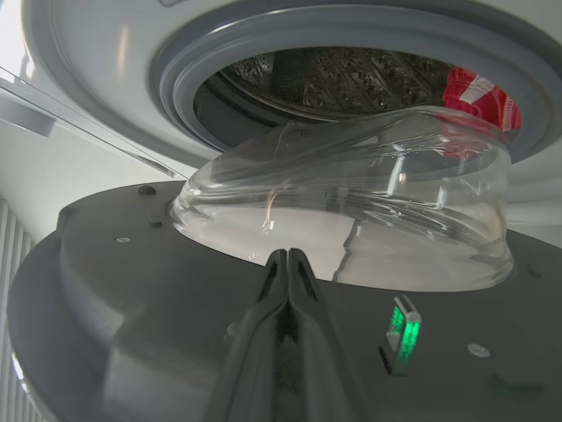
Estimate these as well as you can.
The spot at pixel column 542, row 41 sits 10.9 centimetres from the camera.
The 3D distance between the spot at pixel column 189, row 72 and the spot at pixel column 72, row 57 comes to 7.2 centimetres.
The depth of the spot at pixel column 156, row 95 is 21.8 centimetres.
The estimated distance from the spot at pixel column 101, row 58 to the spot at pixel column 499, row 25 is 20.6 centimetres.
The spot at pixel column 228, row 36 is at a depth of 13.8 centimetres.
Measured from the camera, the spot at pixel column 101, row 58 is 17.0 centimetres away.
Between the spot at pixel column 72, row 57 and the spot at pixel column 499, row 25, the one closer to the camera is the spot at pixel column 499, row 25.
